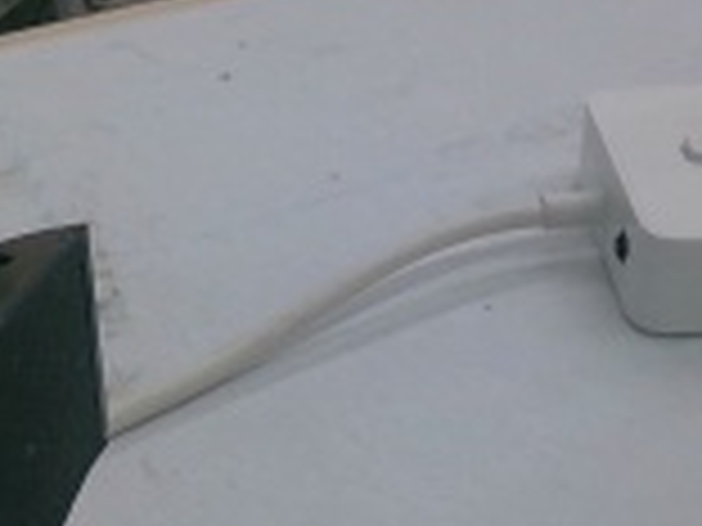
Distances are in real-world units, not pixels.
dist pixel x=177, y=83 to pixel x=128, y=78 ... 2.5 centimetres
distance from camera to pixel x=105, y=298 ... 27.9 centimetres
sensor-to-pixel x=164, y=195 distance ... 32.5 centimetres
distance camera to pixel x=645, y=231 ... 23.6 centimetres
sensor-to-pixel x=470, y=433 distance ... 22.4 centimetres
